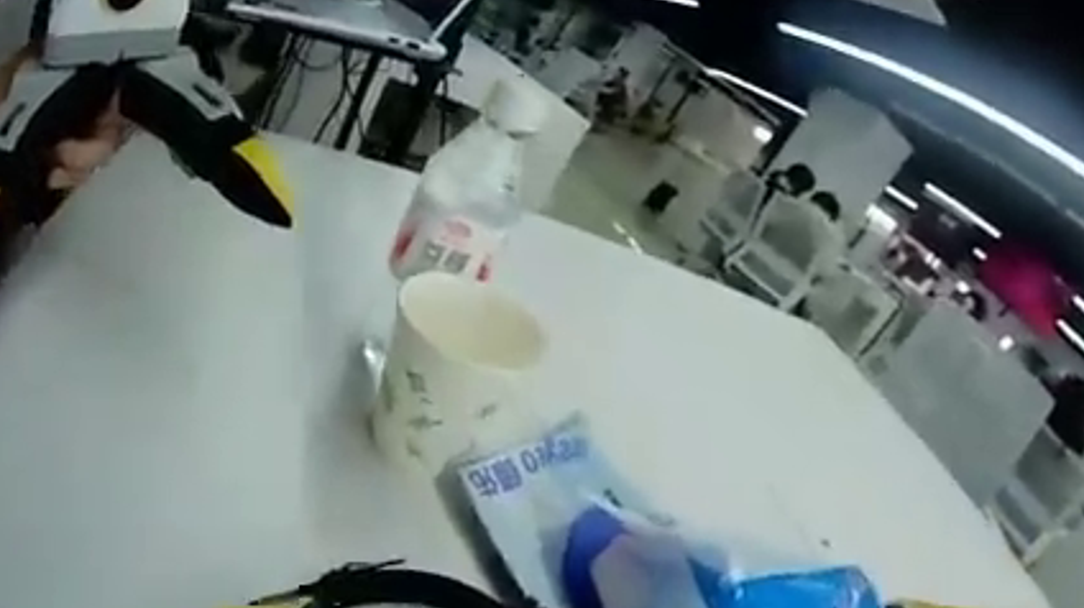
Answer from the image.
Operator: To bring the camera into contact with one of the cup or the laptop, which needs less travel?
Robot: the cup
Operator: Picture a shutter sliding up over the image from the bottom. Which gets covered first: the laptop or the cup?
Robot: the cup
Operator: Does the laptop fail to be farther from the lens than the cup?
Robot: no
